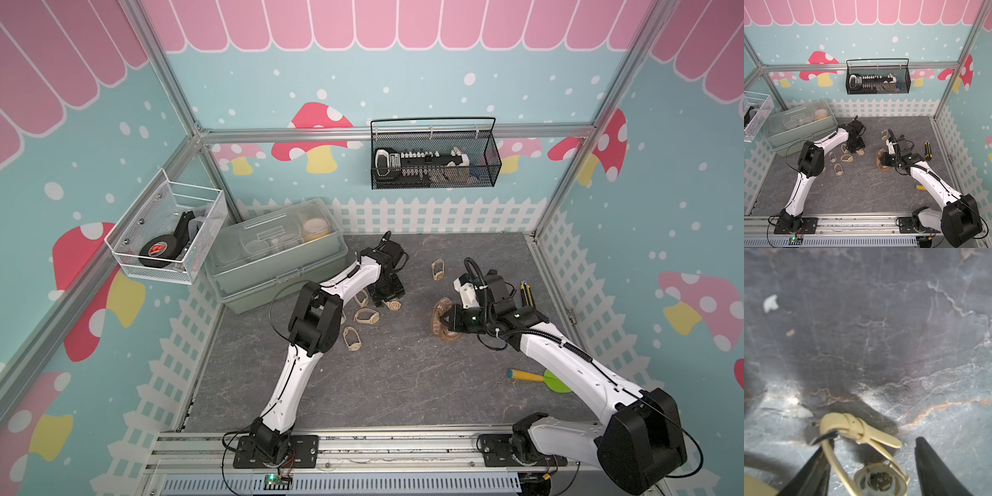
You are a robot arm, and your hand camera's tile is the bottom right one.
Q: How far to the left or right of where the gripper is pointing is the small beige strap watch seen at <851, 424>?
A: left by 0.5 in
